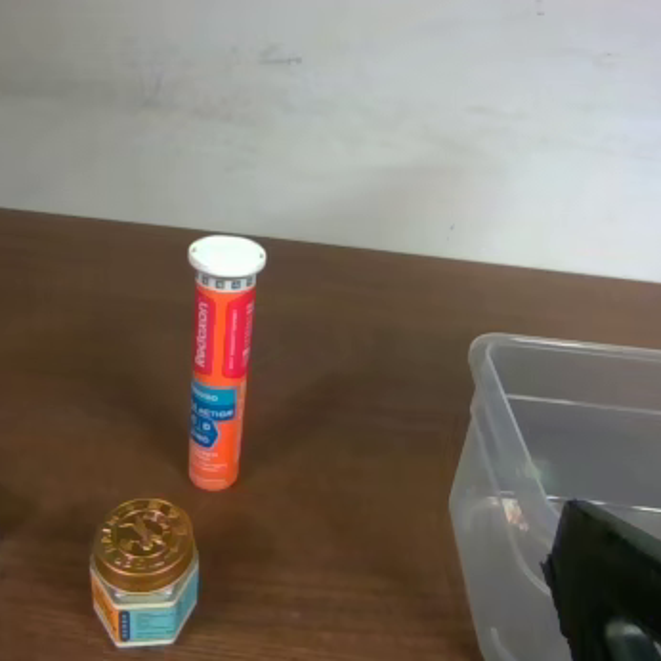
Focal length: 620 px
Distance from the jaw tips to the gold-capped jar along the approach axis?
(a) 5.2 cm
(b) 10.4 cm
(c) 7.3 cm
b
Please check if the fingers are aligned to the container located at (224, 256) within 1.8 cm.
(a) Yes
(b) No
b
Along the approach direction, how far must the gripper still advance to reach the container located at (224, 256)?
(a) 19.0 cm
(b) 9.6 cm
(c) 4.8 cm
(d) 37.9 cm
a
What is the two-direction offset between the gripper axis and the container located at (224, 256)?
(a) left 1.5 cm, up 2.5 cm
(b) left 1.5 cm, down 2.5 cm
b
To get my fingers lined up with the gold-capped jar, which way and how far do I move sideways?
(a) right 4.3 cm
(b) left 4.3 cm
b
